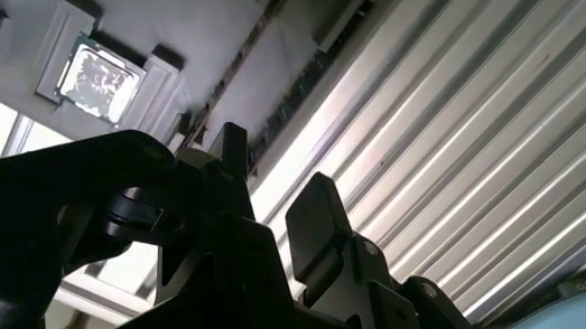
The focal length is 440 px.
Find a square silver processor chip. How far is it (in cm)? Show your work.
Position in the image: (99, 81)
Edge pixels: (67, 63), (133, 101)
Apparent span = √((133 - 67)² + (101 - 63)²) = 76 px
Physical span ≈ 3.7 cm
Depth = focal length × physical span / apparent span = 440 × 3.7 / 76 = 21.4 cm
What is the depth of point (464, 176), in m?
0.28
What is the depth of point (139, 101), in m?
0.23
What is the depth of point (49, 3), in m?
0.22
